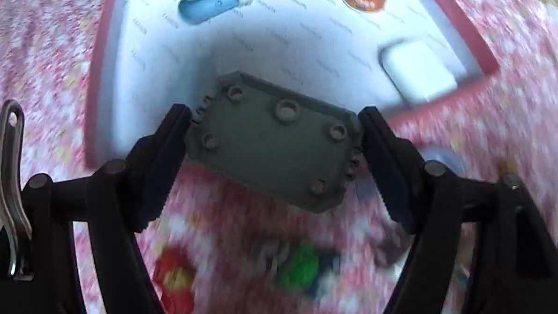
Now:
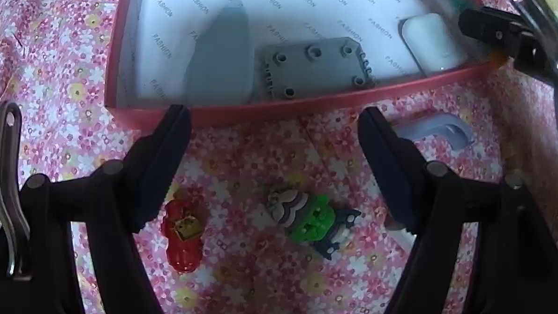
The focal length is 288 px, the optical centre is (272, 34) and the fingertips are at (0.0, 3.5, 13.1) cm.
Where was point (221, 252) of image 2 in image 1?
[211, 300]
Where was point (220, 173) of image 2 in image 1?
[204, 227]
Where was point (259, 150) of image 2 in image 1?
[240, 203]
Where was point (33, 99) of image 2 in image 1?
[25, 161]
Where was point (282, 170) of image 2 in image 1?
[264, 220]
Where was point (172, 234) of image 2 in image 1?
[164, 285]
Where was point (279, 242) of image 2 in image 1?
[267, 289]
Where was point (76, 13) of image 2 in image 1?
[56, 73]
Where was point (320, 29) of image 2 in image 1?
[294, 69]
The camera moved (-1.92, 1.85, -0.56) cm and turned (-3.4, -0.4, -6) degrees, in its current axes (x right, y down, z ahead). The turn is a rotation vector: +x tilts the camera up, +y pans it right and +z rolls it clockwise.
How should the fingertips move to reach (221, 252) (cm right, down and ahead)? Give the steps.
Match in image 1: (211, 300)
Lens distortion: too large to triangulate
Depth by eye: about 11.6 cm
Right of the camera: about -2.7 cm
Down from the camera: about 11.2 cm
From the fingertips = (right, down, depth) - fingertips = (-2.7, 11.2, 11.6) - (0.0, 3.5, 13.1) = (-2.7, 7.7, -1.5) cm
If I closed now, would that point be between the fingertips? no
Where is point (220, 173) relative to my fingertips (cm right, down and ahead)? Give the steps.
Match in image 1: (204, 227)
Lens distortion: too large to triangulate
Depth by eye: about 14.2 cm
Right of the camera: about -2.8 cm
Down from the camera: about 7.6 cm
From the fingertips = (right, down, depth) - fingertips = (-2.8, 7.6, 14.2) - (0.0, 3.5, 13.1) = (-2.8, 4.1, 1.1) cm
If I closed now, would that point be between the fingertips? no
